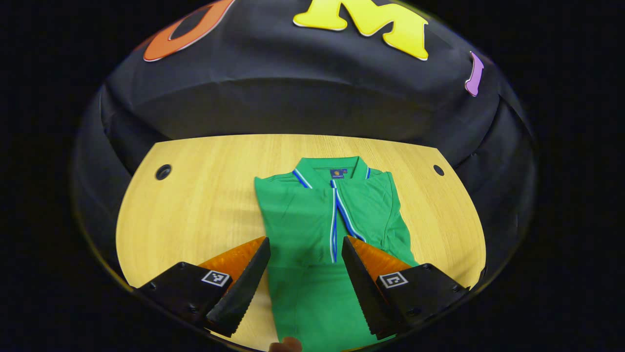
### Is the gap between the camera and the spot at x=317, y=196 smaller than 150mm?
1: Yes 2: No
2

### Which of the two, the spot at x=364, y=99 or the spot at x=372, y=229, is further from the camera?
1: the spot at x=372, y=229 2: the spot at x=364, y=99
2

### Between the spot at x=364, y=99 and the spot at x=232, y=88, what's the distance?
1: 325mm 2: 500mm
1

